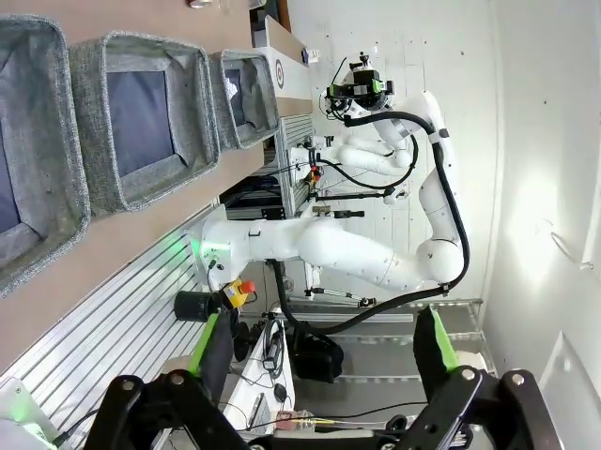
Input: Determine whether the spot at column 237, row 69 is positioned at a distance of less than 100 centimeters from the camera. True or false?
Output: True.
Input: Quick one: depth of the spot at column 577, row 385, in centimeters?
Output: 162.6 centimeters.
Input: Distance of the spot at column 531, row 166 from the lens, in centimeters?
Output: 246.9 centimeters.
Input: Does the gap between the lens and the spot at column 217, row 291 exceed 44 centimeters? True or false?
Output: True.
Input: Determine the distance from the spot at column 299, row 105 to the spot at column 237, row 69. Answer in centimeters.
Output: 159.5 centimeters.
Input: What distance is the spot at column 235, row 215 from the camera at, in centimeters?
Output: 212.8 centimeters.
